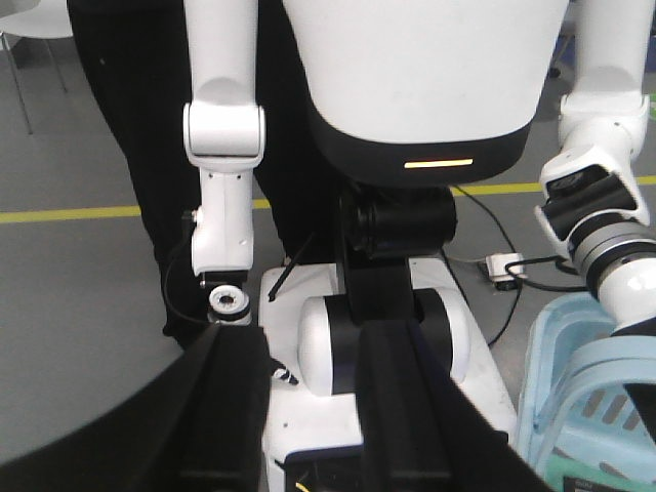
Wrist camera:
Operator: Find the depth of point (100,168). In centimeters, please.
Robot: approximately 205.4 cm
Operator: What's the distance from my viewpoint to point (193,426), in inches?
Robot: approximately 3.2 in
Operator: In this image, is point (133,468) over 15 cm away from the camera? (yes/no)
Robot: no
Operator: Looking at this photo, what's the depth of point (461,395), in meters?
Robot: approximately 0.091 m
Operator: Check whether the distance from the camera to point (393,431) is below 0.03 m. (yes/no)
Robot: no
